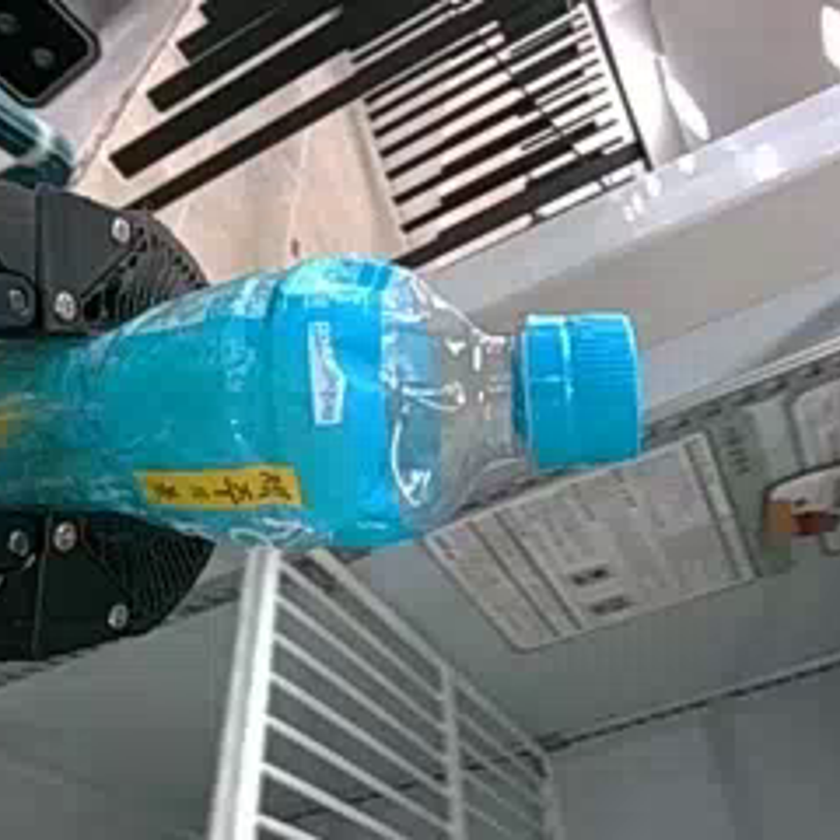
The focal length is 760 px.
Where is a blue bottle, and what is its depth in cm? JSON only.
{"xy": [288, 414], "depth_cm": 10.7}
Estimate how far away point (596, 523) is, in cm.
37.0
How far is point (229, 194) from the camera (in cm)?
174.8
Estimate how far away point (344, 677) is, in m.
0.360
